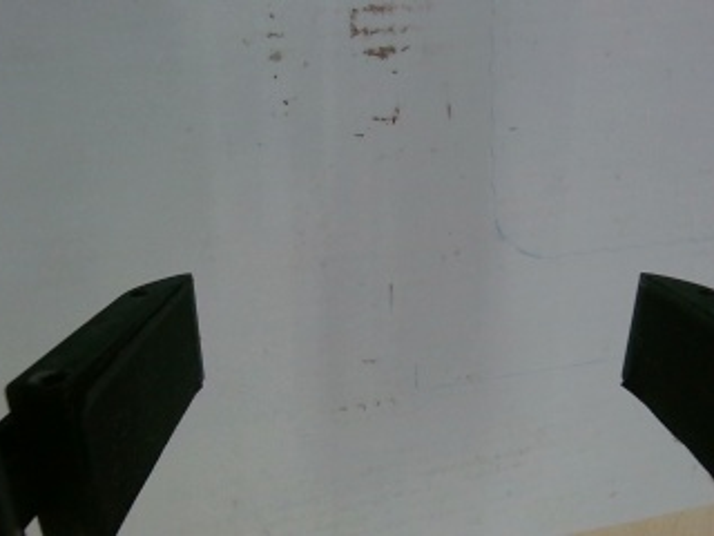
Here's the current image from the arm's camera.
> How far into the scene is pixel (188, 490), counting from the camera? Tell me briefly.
The distance between the lens and pixel (188, 490) is 27.6cm.
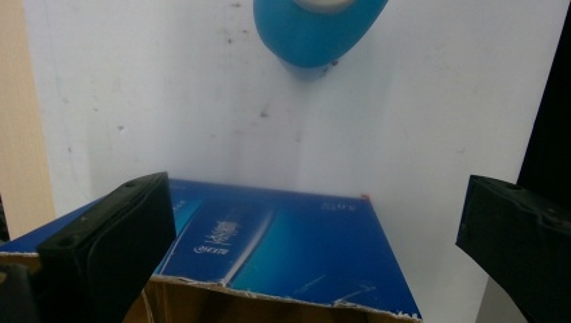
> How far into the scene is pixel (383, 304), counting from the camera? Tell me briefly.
The distance between the lens and pixel (383, 304) is 15.4cm.
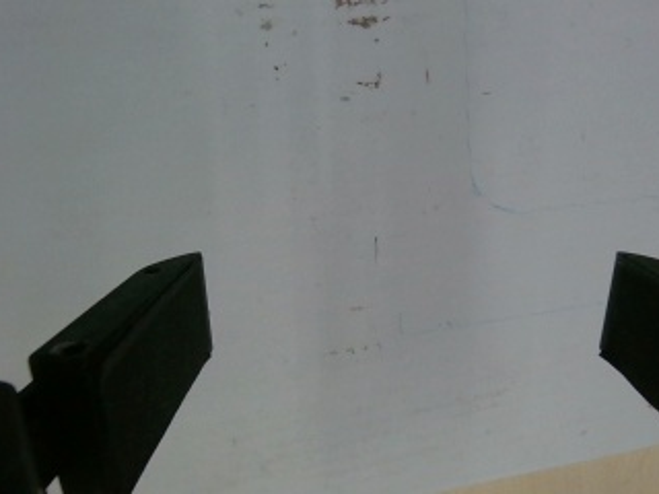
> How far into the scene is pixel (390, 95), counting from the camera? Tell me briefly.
The distance between the lens and pixel (390, 95) is 26.1cm.
